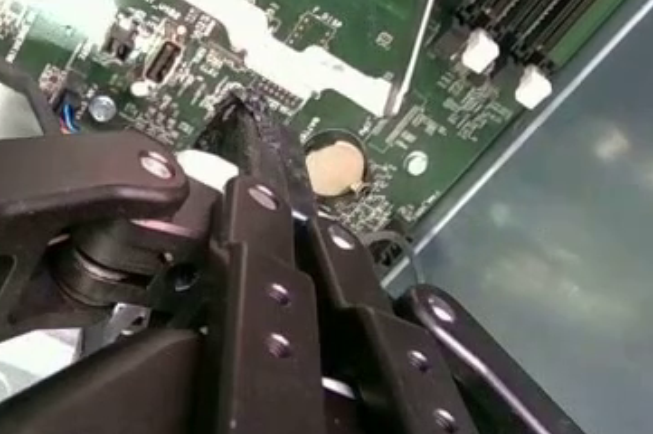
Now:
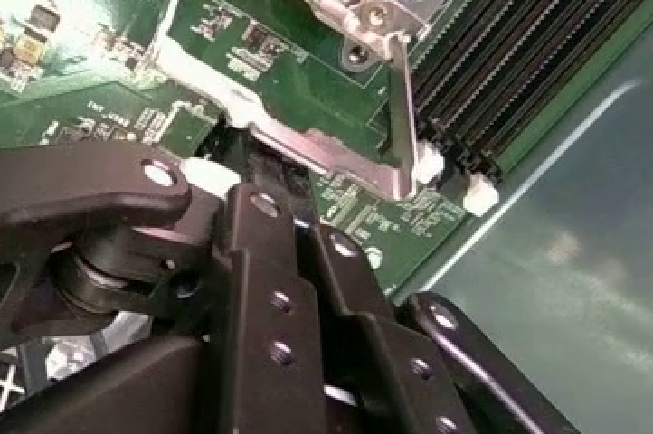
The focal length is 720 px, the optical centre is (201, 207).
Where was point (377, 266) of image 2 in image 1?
[422, 172]
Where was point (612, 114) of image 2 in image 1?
out of view
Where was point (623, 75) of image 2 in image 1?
out of view
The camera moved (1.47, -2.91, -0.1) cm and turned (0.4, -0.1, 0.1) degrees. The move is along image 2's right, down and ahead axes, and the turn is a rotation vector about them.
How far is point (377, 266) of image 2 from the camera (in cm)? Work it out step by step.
In image 1: (422, 172)
Lens distortion: small
Corrected for the turn = (422, 172) rotated by (-0.4, 0.1, -0.1) degrees = (423, 177)
Shift in y = 177 - 266 = -89 px
Pixels from centre = 177 - 207 = -30 px
Depth = (focal length * move down - pixels from centre * move ahead) / shift = (720 * (-2.91) - (-30) * (-0.1)) / (-89) = (-2095.2 - 3) / (-89) = -2098.2 / (-89) = 23.6 cm
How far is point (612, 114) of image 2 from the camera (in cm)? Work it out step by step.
In image 1: out of view, so can't triangulate
Depth by eye ~ 19.4 cm
